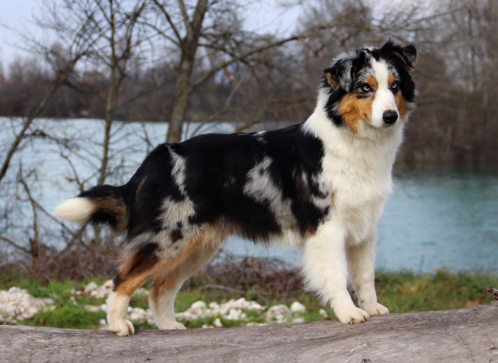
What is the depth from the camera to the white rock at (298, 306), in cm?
643.4
